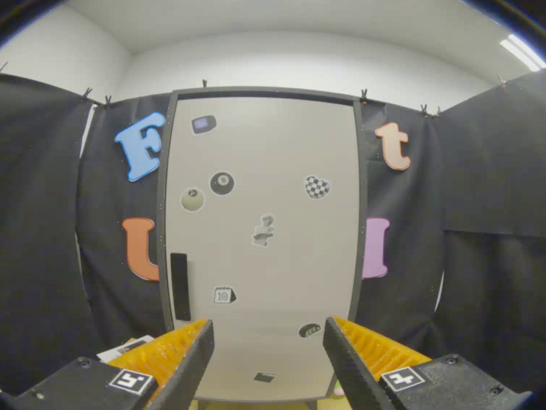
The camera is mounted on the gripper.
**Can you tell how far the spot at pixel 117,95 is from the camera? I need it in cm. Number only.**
111.6

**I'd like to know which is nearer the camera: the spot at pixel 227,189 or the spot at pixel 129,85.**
spot at pixel 227,189

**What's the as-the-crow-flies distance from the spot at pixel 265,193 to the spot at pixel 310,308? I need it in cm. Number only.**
26.0

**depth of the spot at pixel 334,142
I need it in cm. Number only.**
43.8

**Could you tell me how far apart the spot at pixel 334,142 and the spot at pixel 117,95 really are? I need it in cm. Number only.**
144.6

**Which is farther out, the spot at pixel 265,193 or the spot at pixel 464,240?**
spot at pixel 464,240

